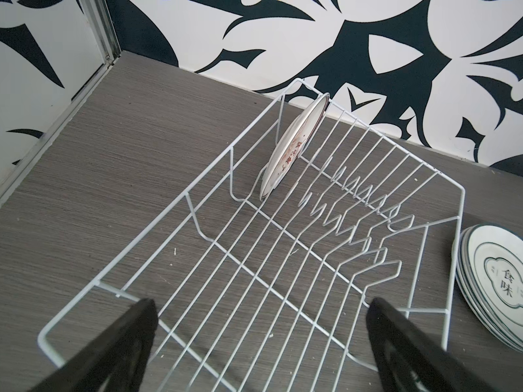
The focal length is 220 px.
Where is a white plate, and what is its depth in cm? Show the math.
Position in the image: (304, 125)
Opposite edges: (260, 190), (325, 93)
Size in pixels = √((325 − 260)² + (190 − 93)²) = 117 px
Physical size ≈ 14.3 cm
Distance = focal length × physical size ÷ size in pixels = 220 × 14.3 ÷ 117 = 26.9 cm
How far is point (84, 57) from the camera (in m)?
0.466
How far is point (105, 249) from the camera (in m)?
0.310
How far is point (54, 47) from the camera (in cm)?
40.1
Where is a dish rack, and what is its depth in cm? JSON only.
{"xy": [265, 327], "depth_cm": 30.5}
